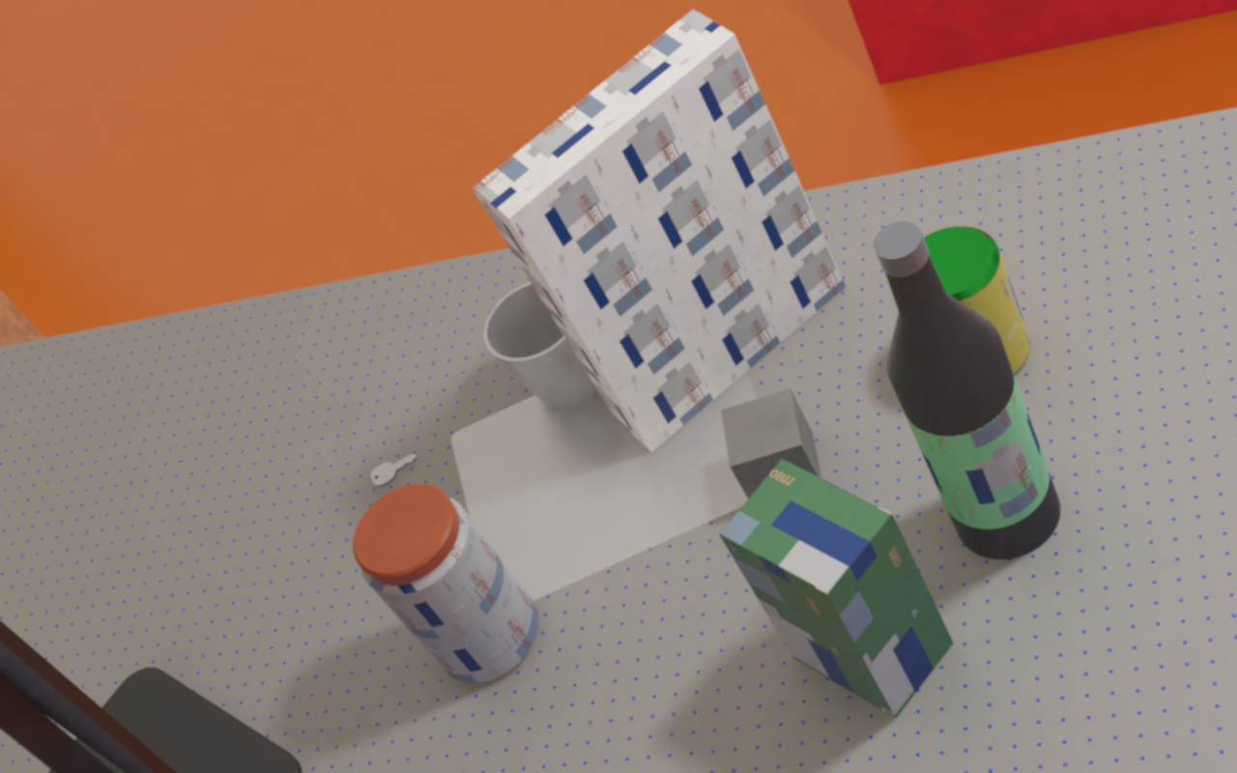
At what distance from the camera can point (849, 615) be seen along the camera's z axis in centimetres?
122.4

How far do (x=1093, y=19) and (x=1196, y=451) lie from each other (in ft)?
5.478

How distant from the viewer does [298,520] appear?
1643mm

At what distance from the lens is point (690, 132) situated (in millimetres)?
1394

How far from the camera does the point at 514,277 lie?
68.07 inches

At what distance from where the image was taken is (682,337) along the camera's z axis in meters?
1.495

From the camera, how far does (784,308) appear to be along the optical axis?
5.063 ft

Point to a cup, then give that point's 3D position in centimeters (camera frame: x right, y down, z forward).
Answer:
(532, 334), at (-7.2, -4.3, 161.8)

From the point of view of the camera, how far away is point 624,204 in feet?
4.569

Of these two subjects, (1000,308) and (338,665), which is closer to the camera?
(1000,308)

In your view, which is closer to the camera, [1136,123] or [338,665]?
[338,665]

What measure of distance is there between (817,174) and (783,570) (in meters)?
1.810

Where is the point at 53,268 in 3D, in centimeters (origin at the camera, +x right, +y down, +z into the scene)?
(-104.3, -21.9, 356.5)

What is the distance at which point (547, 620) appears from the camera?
1477 mm

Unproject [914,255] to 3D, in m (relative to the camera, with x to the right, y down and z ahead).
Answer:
(0.178, -0.079, 1.158)

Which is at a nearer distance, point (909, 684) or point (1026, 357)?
point (909, 684)

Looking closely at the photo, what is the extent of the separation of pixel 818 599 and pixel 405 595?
1.030 ft

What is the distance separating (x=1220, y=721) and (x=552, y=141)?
0.596 metres
